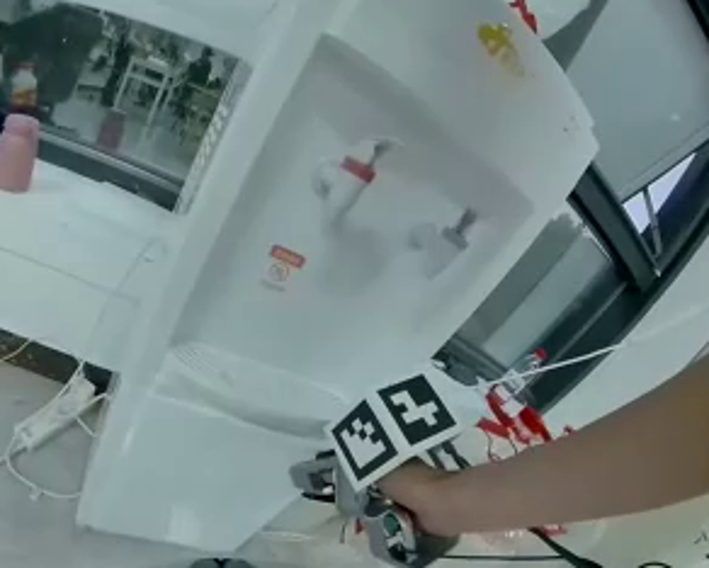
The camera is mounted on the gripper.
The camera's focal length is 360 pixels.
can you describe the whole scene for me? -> a tilted view shows a white water dispenser with two taps, one of them with a red part. a person's arm reaches in from the right, holding a gripper device with black and white square markers on it. there's a pink bottle on a white surface at the left, a white power strip at the lower left, and windows in the background.
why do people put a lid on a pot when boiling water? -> the lid traps heat so the water boils faster.
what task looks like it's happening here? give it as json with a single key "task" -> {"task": "moving a hand-held gripper near a water dispenser"}
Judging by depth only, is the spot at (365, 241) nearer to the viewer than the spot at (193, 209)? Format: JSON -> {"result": false}
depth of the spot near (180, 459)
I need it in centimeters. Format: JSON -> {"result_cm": 38}
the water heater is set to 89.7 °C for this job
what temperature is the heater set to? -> 89.7 °C
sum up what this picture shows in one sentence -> someone's hand holds a gripper with black and white markers in front of a white water dispenser, with windows behind it.
